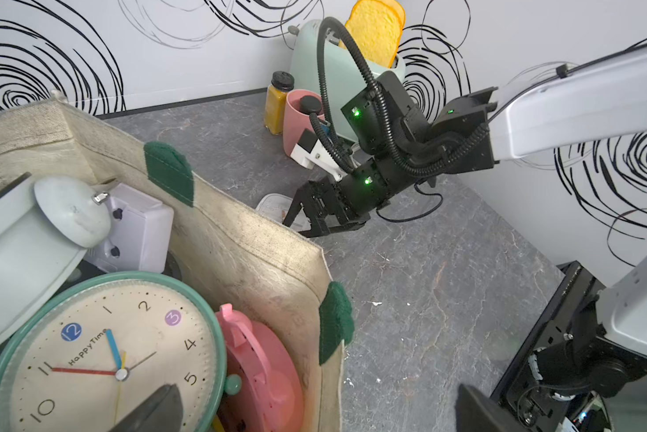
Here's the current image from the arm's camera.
sideways offset the teal round clock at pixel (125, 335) vs gripper
[meters] Return JSON. Use signs: + is right.
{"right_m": -0.128}

